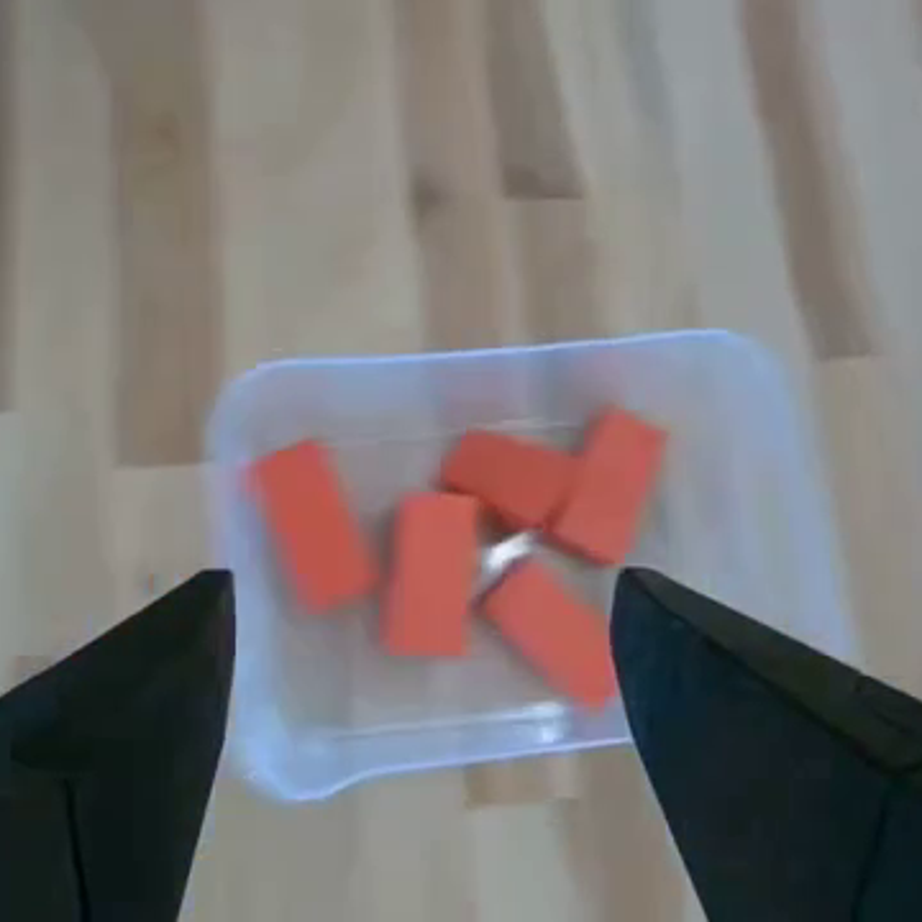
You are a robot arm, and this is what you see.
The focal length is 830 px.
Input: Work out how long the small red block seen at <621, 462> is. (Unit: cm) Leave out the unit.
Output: 6.2
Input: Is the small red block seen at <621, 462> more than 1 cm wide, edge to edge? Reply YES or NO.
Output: YES.
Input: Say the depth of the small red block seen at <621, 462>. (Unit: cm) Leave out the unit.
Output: 33.9
